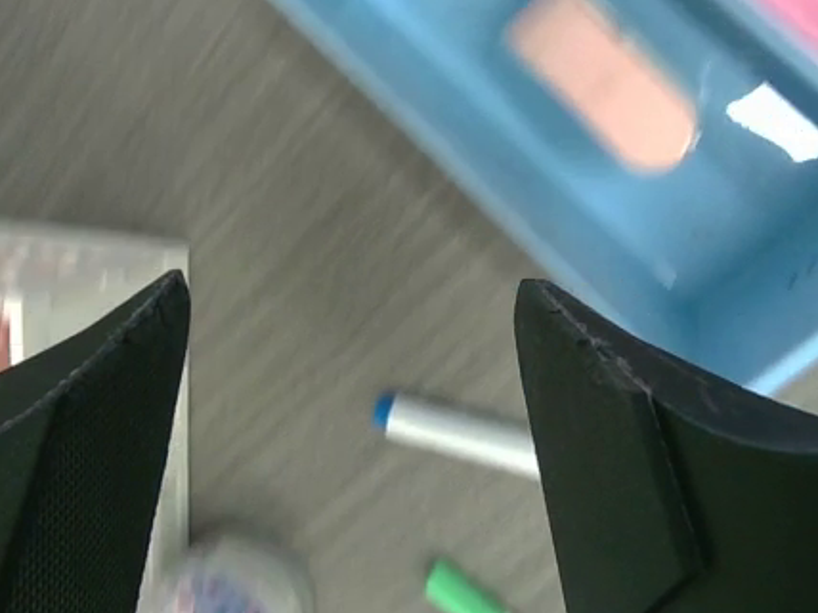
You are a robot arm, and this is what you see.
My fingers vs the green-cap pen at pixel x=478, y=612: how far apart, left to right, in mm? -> I'd say 40 mm to the right.
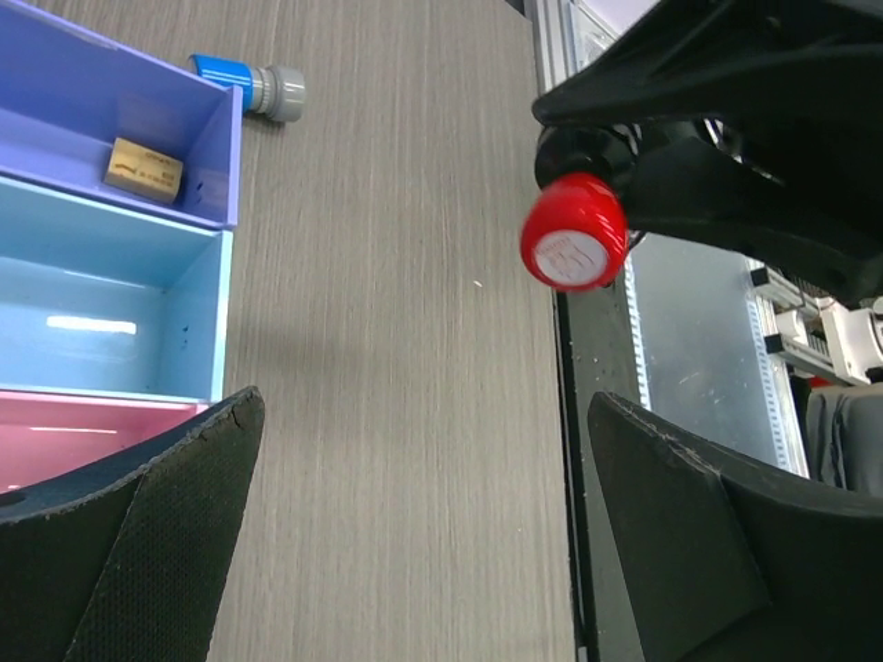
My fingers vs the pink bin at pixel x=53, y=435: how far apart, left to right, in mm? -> I'd say 165 mm to the left.
